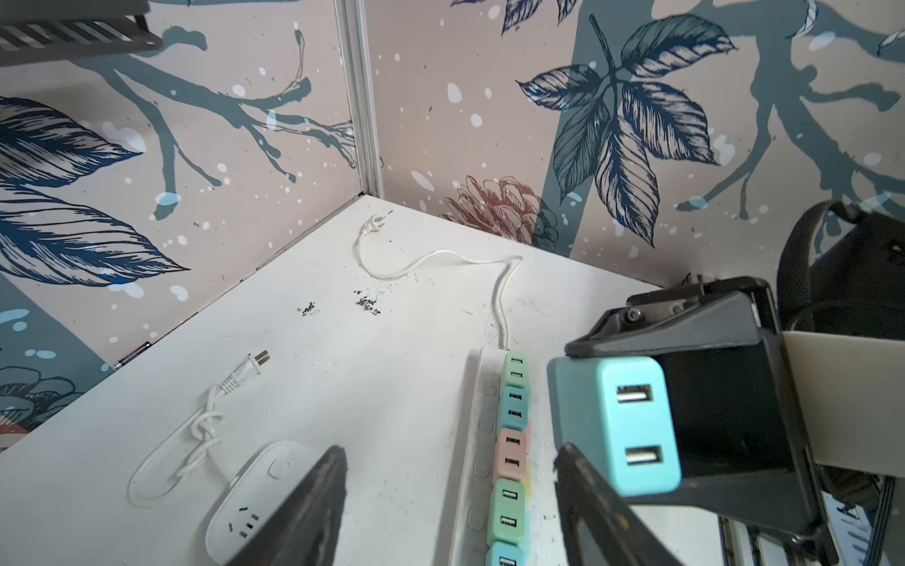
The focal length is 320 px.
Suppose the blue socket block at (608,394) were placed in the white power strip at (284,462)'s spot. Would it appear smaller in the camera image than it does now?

yes

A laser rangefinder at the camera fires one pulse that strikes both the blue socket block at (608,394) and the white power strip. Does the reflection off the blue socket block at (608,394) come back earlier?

yes

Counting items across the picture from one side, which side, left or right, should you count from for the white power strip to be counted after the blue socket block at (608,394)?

right

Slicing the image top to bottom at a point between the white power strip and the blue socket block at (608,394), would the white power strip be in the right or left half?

left

